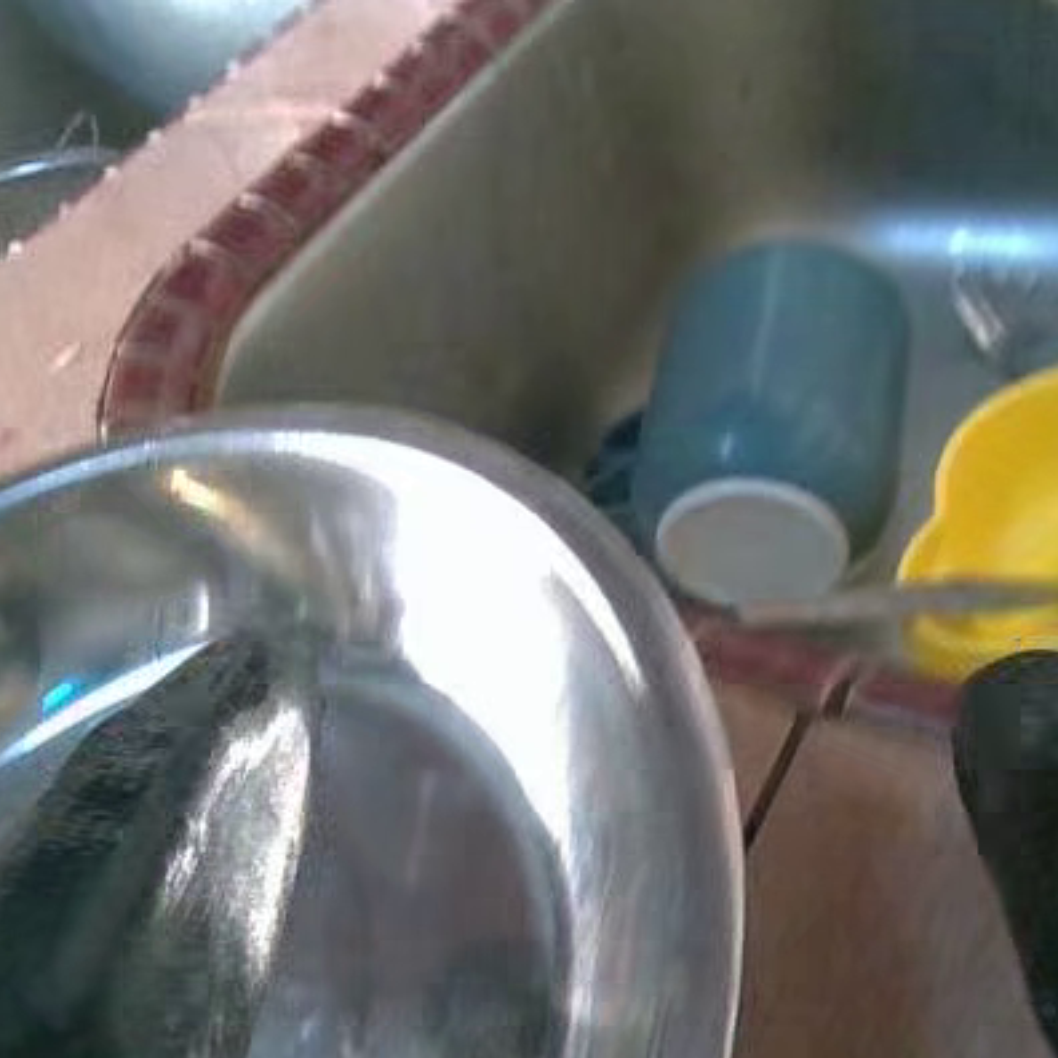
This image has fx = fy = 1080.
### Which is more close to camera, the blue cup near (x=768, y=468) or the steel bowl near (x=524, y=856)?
the steel bowl

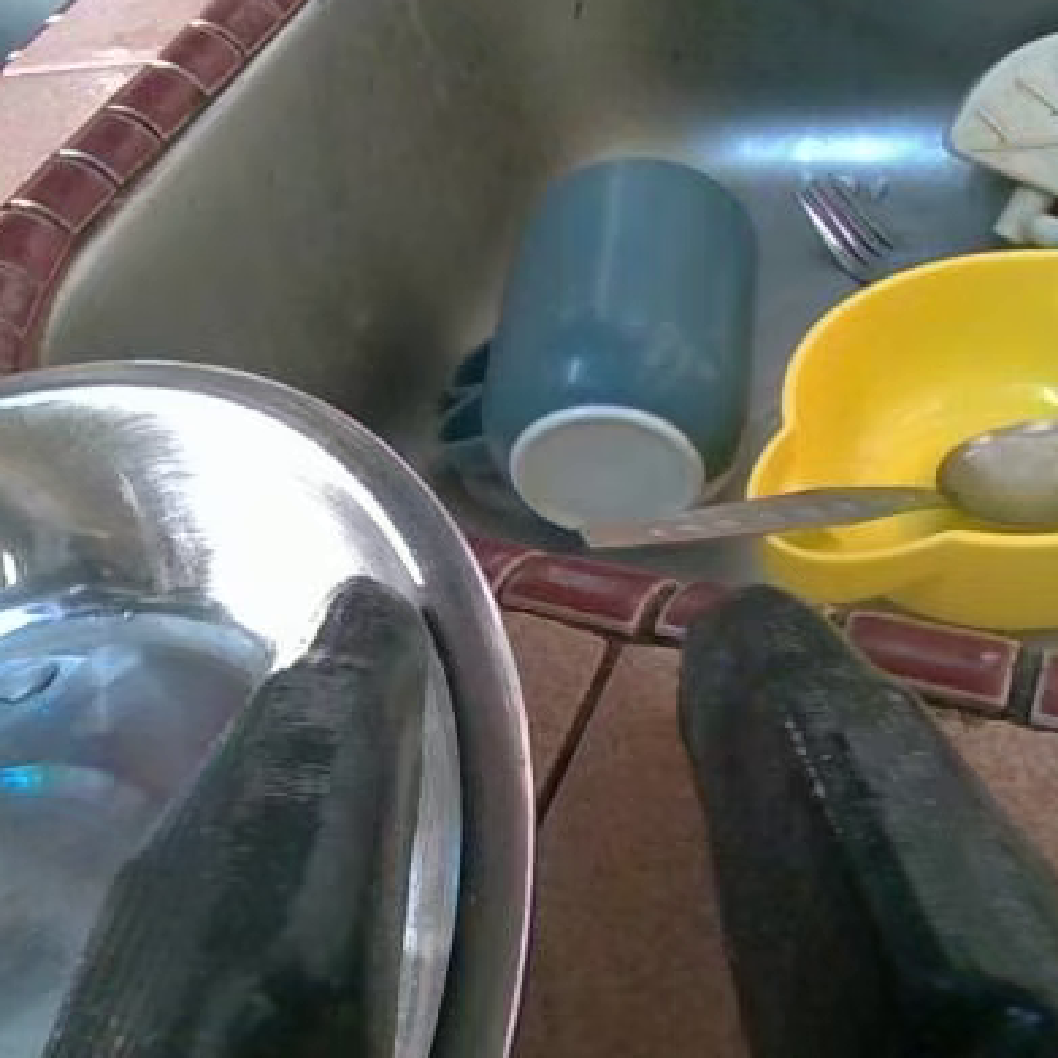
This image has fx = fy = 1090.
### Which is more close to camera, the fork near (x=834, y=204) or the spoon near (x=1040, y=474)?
the spoon

